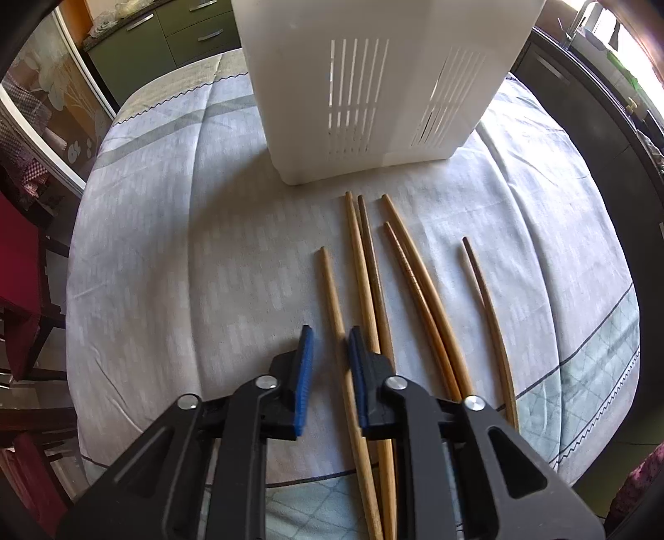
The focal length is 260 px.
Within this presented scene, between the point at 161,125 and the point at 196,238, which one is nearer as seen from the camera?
the point at 196,238

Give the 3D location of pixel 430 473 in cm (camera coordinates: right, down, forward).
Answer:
(2.3, 4.6, 4.2)

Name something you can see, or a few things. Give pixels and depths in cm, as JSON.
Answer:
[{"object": "clothed desk", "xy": [166, 249], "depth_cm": 14.2}, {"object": "white utensil holder", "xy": [365, 96], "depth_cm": 9.5}]

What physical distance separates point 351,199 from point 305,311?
7.1 cm

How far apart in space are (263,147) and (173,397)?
17.6 cm

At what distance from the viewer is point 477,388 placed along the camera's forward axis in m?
0.121

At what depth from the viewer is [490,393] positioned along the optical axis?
0.120m

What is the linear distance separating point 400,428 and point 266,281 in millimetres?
101

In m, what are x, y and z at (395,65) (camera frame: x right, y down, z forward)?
(0.028, -0.087, 0.079)

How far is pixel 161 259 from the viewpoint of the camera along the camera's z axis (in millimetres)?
140

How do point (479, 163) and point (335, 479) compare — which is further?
point (479, 163)

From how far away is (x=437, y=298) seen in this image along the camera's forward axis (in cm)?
13.2

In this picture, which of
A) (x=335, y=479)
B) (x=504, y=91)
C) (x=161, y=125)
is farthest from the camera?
(x=504, y=91)

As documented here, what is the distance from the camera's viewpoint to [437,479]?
0.039 metres

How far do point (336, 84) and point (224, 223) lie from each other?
10.3cm

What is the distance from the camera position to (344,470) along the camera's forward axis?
10.8 centimetres

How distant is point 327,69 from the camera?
78 millimetres

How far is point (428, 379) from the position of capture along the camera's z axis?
0.405 ft
